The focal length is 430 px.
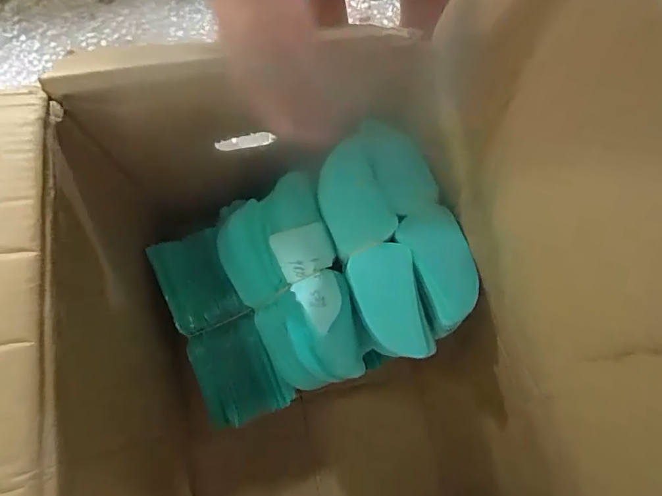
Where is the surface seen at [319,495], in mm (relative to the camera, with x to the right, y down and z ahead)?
(-14, 305, 530)

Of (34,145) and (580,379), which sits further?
(34,145)

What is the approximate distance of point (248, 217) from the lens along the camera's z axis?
48.0cm

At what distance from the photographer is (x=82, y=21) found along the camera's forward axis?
776mm

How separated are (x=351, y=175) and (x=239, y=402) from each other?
0.913ft

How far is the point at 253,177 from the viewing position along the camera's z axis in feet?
1.735

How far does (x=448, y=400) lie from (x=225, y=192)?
0.366 m

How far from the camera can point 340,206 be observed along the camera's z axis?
450 millimetres

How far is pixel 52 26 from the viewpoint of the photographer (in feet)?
2.590

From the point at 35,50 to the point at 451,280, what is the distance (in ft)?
2.755

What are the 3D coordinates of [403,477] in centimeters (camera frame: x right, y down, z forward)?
(8.6, 27.3, 51.1)

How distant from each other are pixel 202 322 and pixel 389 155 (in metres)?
0.276

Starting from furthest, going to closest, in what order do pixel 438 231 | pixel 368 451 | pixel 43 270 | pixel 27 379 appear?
pixel 368 451 → pixel 438 231 → pixel 43 270 → pixel 27 379

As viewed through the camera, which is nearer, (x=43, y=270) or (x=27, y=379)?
(x=27, y=379)

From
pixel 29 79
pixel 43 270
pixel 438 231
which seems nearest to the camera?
pixel 43 270

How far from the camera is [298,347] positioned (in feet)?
1.426

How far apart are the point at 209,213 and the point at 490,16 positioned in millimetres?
371

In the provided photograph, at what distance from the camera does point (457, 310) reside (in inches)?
16.02

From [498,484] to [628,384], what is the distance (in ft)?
0.965

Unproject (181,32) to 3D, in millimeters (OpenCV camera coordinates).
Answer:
(-265, -384, 766)

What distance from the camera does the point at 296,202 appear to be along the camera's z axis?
45.4 cm

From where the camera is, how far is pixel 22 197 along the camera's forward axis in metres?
0.296

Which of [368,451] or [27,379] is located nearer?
[27,379]
